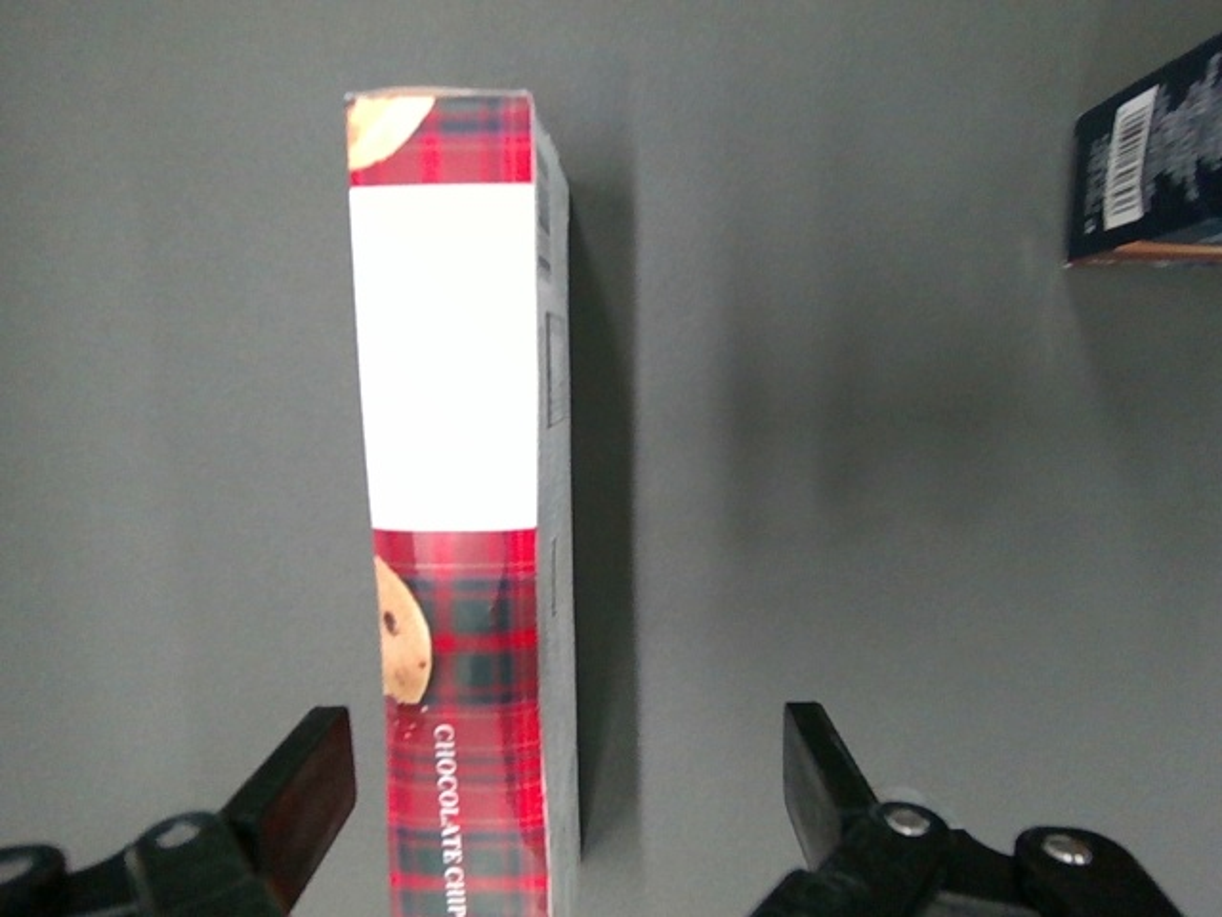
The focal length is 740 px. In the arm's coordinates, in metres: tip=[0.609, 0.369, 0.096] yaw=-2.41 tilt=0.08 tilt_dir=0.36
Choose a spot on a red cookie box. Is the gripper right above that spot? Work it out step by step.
Red cookie box: at (459, 535)
Spot straight below the gripper: (600, 586)
Offset right in the picture ≈ -0.022 m
Offset up in the picture ≈ 0.037 m
Picture right, in the arm's axes = (cos(yaw), sin(yaw)) = (cos(-2.41), sin(-2.41)) = (-0.744, -0.668)
Picture up, in the arm's axes = (-sin(yaw), cos(yaw)) = (0.668, -0.744)
Move = offset right × picture right + offset up × picture up = -0.022 × (-0.744, -0.668) + 0.037 × (0.668, -0.744) = (0.041, -0.013) m
Goal = tip + move = (0.609, 0.369) + (0.041, -0.013) = (0.650, 0.356) m
Distance to move = √(0.041² + (-0.013)²) = 0.043 m
Lined up (within 0.02 m)? 0.043 ≥ 0.02, so no
